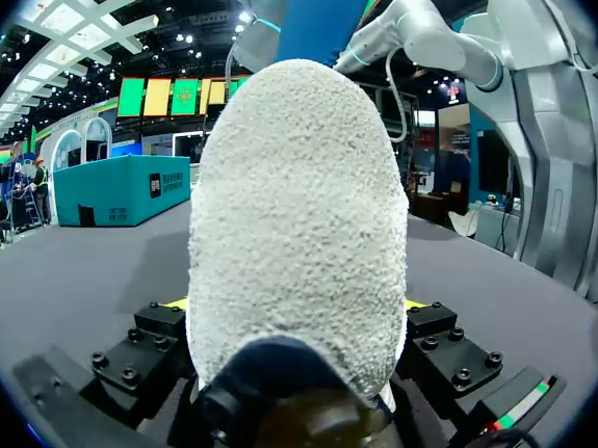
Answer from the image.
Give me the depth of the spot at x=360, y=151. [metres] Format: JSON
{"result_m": 0.06}
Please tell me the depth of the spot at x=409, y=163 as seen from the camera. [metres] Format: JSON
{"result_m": 2.51}
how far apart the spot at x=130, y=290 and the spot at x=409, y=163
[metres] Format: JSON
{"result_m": 2.95}
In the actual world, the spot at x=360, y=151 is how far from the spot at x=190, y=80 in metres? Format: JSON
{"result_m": 5.84}
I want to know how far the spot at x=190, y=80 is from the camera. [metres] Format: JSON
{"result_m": 4.00}
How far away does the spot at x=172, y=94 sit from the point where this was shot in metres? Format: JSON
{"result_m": 4.00}
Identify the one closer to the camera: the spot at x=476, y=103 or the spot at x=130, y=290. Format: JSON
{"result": "spot at x=130, y=290"}
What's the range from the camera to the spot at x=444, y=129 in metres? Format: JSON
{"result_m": 3.23}
